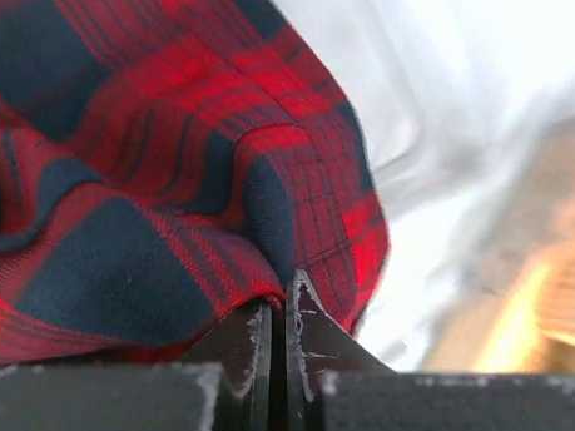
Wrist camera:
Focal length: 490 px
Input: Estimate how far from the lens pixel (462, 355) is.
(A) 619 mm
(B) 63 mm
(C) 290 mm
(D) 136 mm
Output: (C)
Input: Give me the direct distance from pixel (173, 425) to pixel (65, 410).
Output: 7 mm.
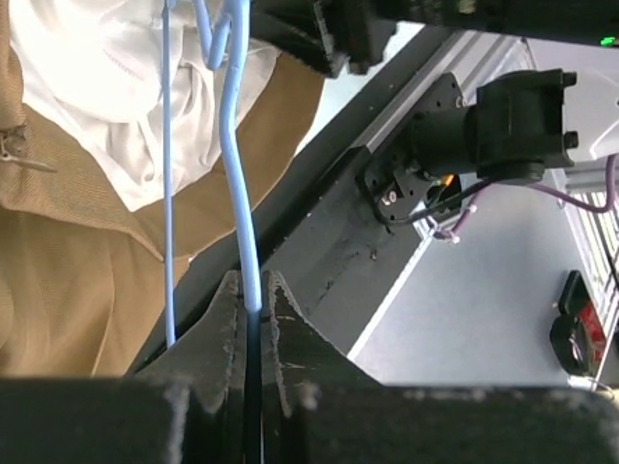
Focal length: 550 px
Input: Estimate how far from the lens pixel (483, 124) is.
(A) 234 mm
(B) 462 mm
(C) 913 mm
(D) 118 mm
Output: (B)
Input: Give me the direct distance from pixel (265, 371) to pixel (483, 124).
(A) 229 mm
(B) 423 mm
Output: (B)
